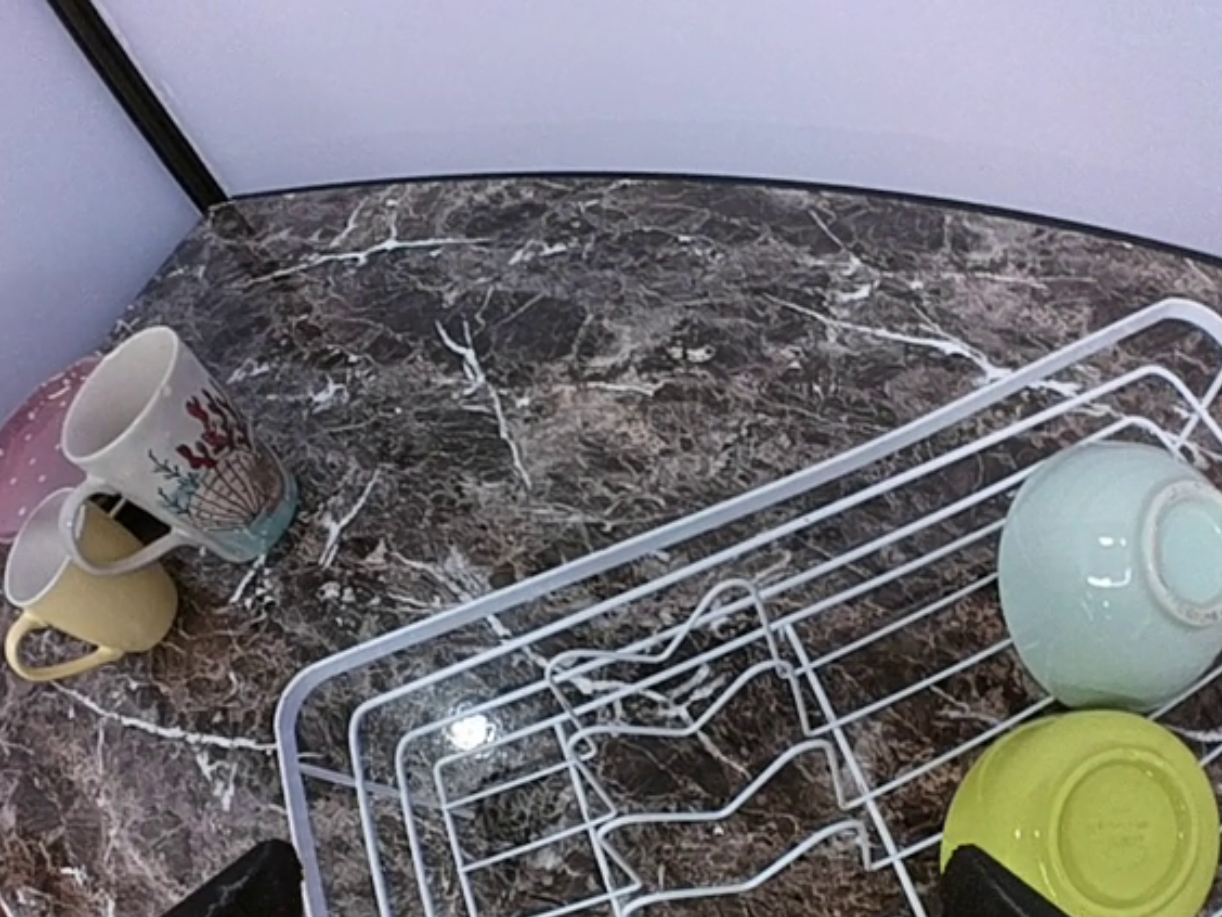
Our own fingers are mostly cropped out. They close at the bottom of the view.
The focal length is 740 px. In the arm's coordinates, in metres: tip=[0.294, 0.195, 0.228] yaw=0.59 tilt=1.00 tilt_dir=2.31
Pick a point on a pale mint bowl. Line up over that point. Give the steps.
Pale mint bowl: pixel (1125, 551)
Where the gripper would land: (739, 911)
Error right in the image ≈ 0.155 m
Error up in the image ≈ 0.101 m
Image right, in the arm's axes = (cos(yaw), sin(yaw)) = (cos(0.59), sin(0.59)) = (0.831, 0.556)
Image up, in the arm's axes = (-sin(yaw), cos(yaw)) = (-0.556, 0.831)
Move = error right × image right + error up × image up = 0.155 × (0.831, 0.556) + 0.101 × (-0.556, 0.831) = (0.073, 0.170) m
Target = tip + move = (0.294, 0.195) + (0.073, 0.170) = (0.367, 0.365) m
Length of the move = √(0.073² + 0.170²) = 0.185 m
Lined up before the move (within 0.02 m)? 0.185 ≥ 0.02, so no
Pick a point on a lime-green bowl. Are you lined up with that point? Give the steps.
Lime-green bowl: pixel (1093, 803)
Where the gripper would land: (739, 911)
Error right in the image ≈ 0.128 m
Error up in the image ≈ 0.018 m
Image right, in the arm's axes = (cos(yaw), sin(yaw)) = (cos(0.59), sin(0.59)) = (0.831, 0.556)
Image up, in the arm's axes = (-sin(yaw), cos(yaw)) = (-0.556, 0.831)
Move = error right × image right + error up × image up = 0.128 × (0.831, 0.556) + 0.018 × (-0.556, 0.831) = (0.096, 0.086) m
Target = tip + move = (0.294, 0.195) + (0.096, 0.086) = (0.390, 0.281) m
Length of the move = √(0.096² + 0.086²) = 0.129 m
Lined up (within 0.02 m)? 0.129 ≥ 0.02, so no
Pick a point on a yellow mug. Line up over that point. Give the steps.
Yellow mug: pixel (124, 612)
Where the gripper would land: (739, 911)
Error right in the image ≈ -0.352 m
Error up in the image ≈ 0.145 m
Image right, in the arm's axes = (cos(yaw), sin(yaw)) = (cos(0.59), sin(0.59)) = (0.831, 0.556)
Image up, in the arm's axes = (-sin(yaw), cos(yaw)) = (-0.556, 0.831)
Move = error right × image right + error up × image up = -0.352 × (0.831, 0.556) + 0.145 × (-0.556, 0.831) = (-0.373, -0.075) m
Target = tip + move = (0.294, 0.195) + (-0.373, -0.075) = (-0.079, 0.120) m
Length of the move = √((-0.373)² + (-0.075)²) = 0.380 m
Lined up before the move (within 0.02 m)? 0.380 ≥ 0.02, so no
